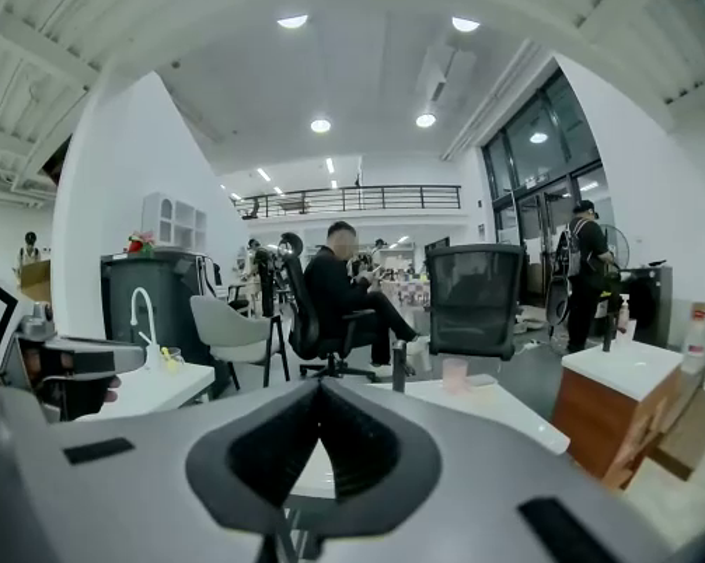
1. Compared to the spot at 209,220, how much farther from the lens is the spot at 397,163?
324cm.
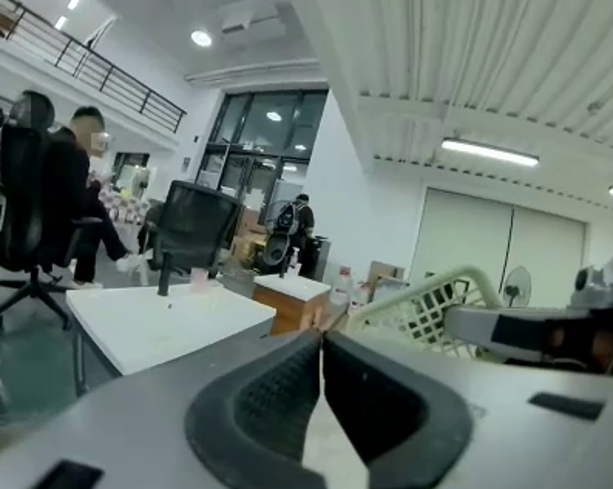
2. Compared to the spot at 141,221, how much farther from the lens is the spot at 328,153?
198cm.
